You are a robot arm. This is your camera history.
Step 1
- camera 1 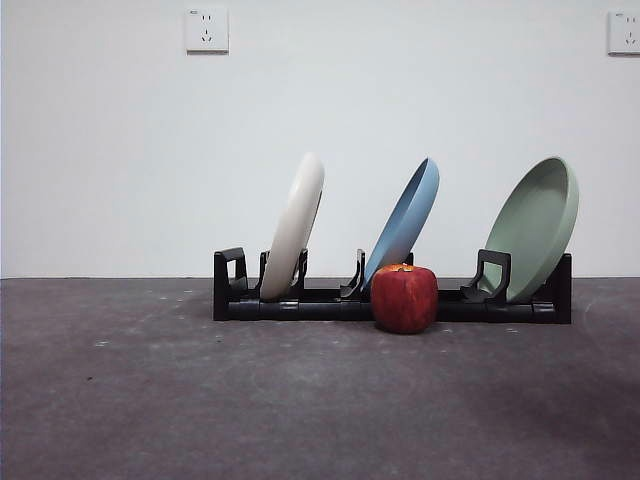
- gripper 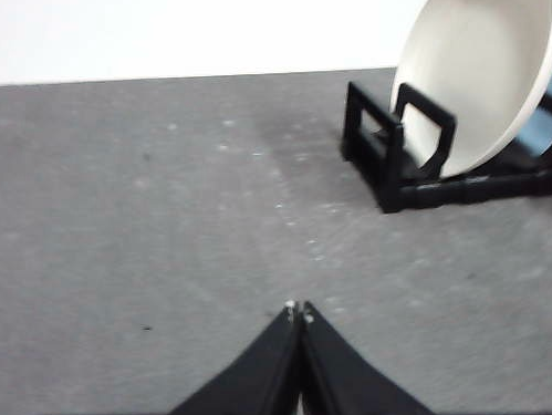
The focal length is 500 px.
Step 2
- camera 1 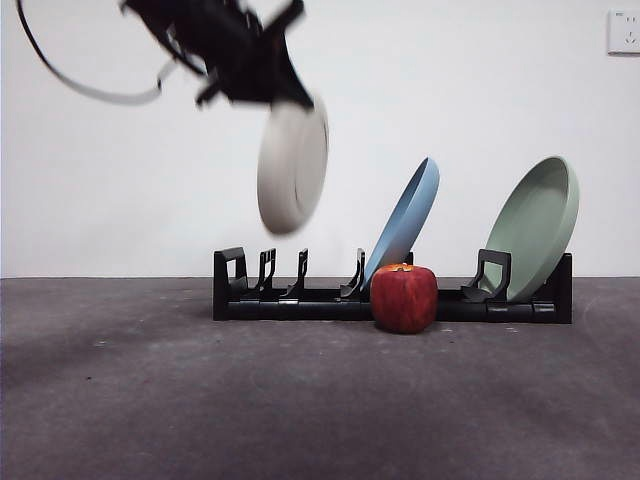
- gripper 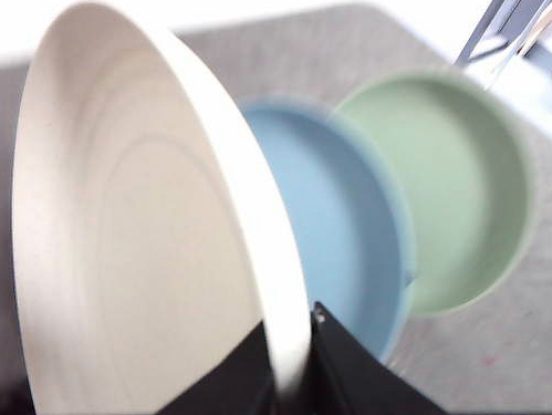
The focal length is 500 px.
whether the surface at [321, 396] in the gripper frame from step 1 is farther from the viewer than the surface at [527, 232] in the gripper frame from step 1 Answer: nope
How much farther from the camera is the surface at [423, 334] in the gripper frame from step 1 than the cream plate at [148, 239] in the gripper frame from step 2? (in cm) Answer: 11.2
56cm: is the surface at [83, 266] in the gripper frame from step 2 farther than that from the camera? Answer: nope
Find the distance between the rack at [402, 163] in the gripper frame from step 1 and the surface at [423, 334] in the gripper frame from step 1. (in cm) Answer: 18.0
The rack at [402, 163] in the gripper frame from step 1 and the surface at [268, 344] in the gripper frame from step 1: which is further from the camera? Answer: rack at [402, 163] in the gripper frame from step 1
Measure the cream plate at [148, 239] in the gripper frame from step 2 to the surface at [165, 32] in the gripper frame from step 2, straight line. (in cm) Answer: 8.4
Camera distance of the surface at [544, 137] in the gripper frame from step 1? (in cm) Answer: 45.6
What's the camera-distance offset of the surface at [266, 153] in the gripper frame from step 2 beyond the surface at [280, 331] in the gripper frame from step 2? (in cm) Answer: 23.7
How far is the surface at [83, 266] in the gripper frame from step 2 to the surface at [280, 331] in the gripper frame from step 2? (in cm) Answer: 16.2
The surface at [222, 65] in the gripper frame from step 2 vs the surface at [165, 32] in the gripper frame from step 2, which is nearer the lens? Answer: surface at [165, 32] in the gripper frame from step 2
